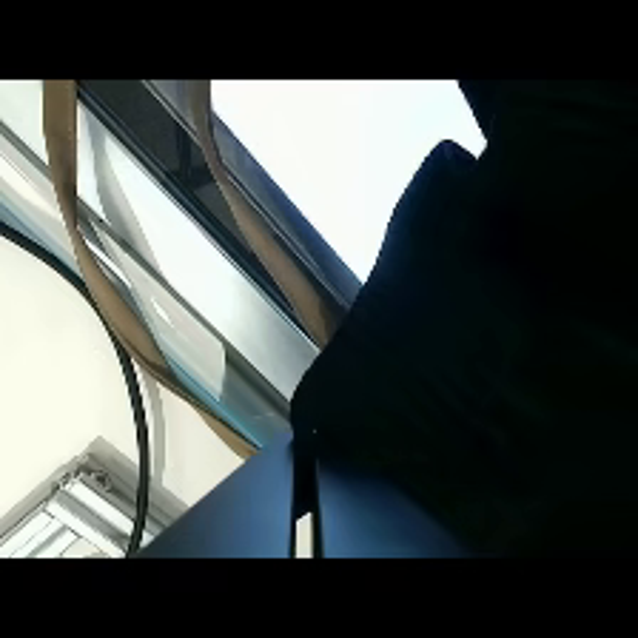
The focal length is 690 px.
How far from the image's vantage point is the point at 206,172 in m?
0.255

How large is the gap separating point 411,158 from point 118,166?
0.109m

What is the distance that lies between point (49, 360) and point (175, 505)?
0.083 m

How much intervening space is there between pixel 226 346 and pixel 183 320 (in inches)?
0.79

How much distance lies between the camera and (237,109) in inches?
9.69

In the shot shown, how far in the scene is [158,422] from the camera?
286mm

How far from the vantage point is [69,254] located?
0.850 feet

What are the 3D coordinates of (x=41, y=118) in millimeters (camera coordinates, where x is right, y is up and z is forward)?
(-90, 75, 240)

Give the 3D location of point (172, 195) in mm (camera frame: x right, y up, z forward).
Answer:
(-47, 51, 256)

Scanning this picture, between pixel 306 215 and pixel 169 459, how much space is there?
11.9 cm

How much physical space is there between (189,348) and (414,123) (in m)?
0.124

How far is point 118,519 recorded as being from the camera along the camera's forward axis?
282 millimetres

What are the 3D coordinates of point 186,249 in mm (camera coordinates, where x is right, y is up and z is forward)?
(-43, 31, 264)

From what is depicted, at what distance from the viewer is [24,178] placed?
0.813 feet

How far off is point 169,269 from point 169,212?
22mm

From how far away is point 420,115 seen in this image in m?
0.254

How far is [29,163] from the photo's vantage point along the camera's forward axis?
24.6 cm

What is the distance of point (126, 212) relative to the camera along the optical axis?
25.7 cm
